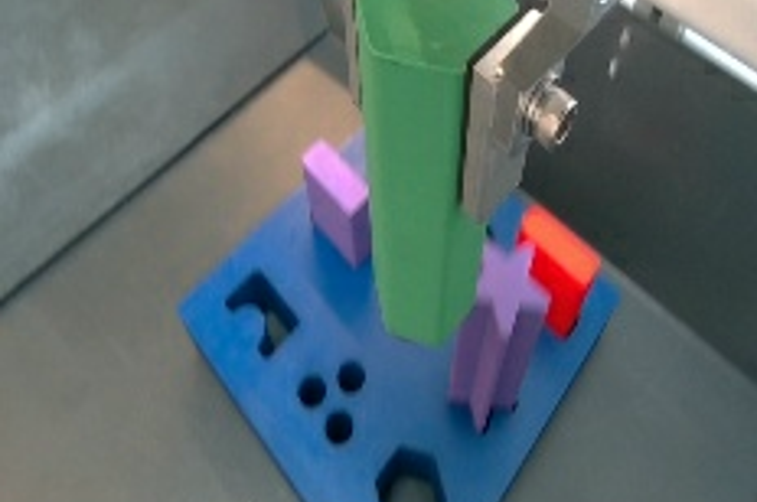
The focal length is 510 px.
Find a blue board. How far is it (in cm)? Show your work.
Location: (347, 409)
Edges: (203, 282), (516, 470)
Apparent size = sqrt((516 - 203)^2 + (470 - 282)^2) = 365 px
Real size ≈ 23.9 cm
Depth = focal length * real size / apparent size = 510 * 23.9 / 365 = 33.4 cm
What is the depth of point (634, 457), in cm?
37.0
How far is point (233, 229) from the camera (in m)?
0.453
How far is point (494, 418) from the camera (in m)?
0.331
